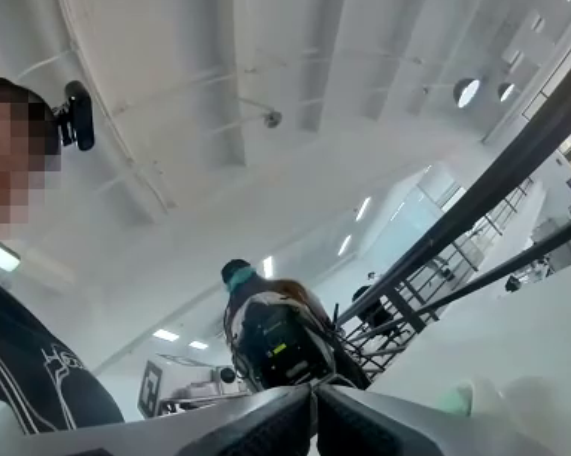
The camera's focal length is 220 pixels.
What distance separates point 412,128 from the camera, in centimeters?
553.8 cm.
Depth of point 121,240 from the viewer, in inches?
131.2 in.
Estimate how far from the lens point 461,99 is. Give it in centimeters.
314.0 cm.
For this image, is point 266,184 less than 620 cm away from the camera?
Yes.
